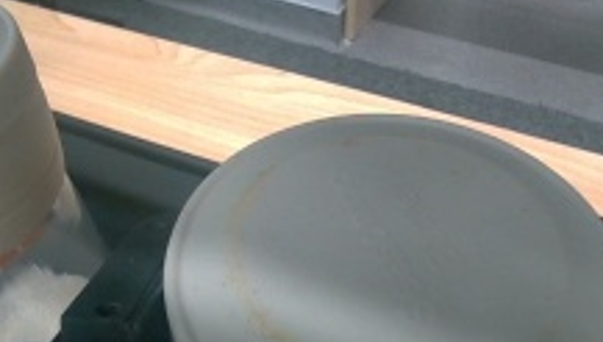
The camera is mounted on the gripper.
* **point (237, 285) observed depth (millimeters):** 69
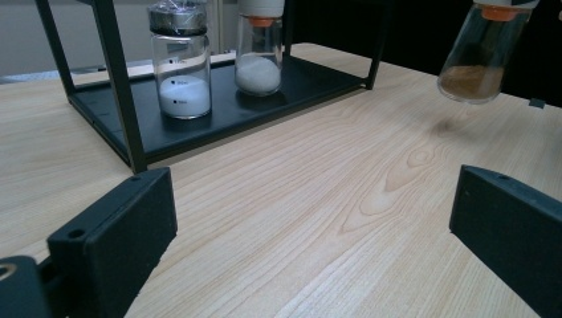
* **point (286, 232) observed depth (millimeters):** 239
